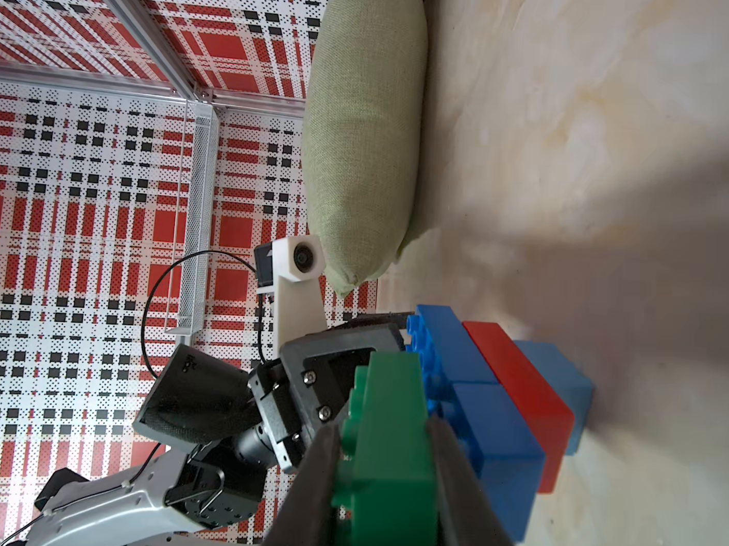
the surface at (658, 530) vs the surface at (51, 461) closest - The surface at (658, 530)
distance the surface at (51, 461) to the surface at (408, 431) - 101.2cm
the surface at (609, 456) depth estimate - 12.8cm
